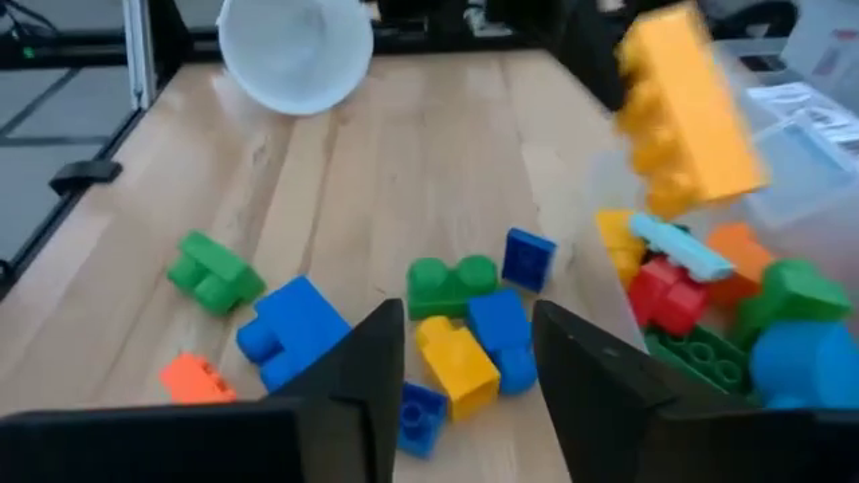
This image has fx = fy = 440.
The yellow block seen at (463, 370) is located 14.5 cm from the end effector's fingertips.
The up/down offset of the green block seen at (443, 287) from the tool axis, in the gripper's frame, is 7.2 cm down.
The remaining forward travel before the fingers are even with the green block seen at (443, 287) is 16.2 cm.
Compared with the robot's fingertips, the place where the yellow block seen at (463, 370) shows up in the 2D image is lower.
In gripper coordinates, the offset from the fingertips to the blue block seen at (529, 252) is 5.5 cm right, 5.5 cm down and 17.9 cm forward.
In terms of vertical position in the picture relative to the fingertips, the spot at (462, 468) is further down.
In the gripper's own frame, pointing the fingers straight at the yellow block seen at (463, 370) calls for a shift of 0.6 cm right and 9.7 cm down.
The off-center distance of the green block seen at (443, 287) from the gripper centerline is 0.4 cm left.
